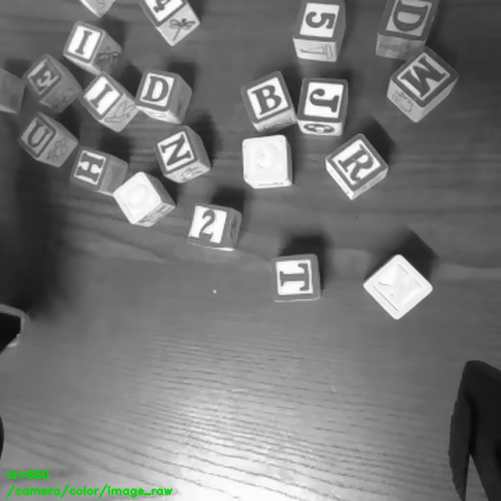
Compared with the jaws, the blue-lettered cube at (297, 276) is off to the right.
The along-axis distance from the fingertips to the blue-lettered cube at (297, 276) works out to 194 mm.
